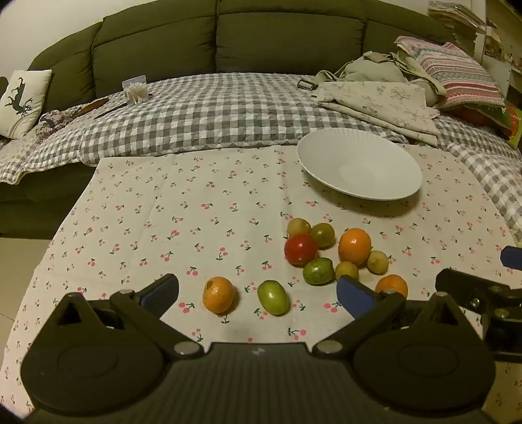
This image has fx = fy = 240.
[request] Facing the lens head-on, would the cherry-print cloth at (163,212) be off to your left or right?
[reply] right
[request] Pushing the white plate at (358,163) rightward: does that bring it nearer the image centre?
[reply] no
